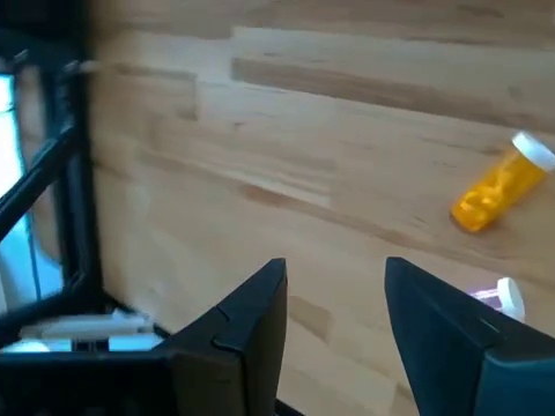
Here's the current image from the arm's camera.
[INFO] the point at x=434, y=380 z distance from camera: 0.07 m.
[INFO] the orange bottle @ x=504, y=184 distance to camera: 0.22 m.
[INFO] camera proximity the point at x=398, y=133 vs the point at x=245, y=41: The point at x=398, y=133.
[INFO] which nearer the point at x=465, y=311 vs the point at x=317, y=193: The point at x=465, y=311.
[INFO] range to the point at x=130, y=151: 0.44 m.
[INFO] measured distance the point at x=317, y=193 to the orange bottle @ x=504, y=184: 0.14 m.
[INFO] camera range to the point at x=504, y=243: 0.24 m.
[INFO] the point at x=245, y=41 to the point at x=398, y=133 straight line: 0.15 m.
